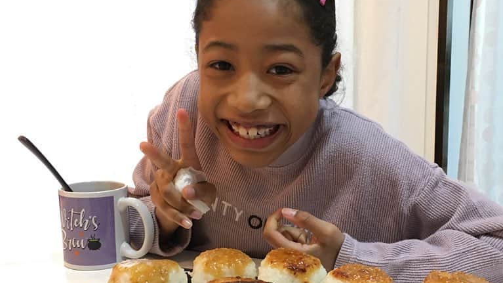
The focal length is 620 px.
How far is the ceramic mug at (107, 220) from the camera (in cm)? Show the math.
Edge pixels: (60, 225), (154, 225)
Actual span ≈ 17.0 cm
Span in pixels = 154 − 60 = 94 px
Distance from the camera = focal length × actual span / span in pixels = 620 × 17.0 / 94 = 112.1 cm
